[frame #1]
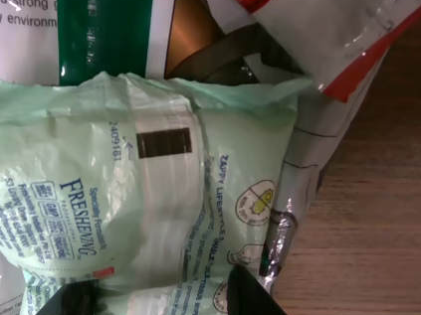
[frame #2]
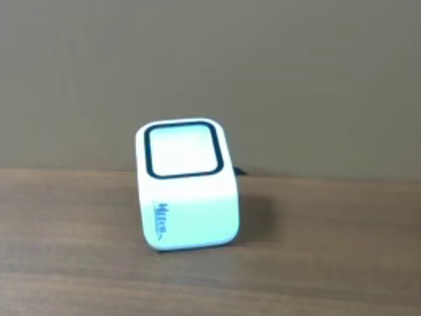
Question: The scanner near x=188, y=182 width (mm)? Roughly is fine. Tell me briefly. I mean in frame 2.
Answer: Just about 89 mm.

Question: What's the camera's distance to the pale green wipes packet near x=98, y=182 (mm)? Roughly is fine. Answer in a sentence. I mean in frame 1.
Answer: Its depth is about 62 mm.

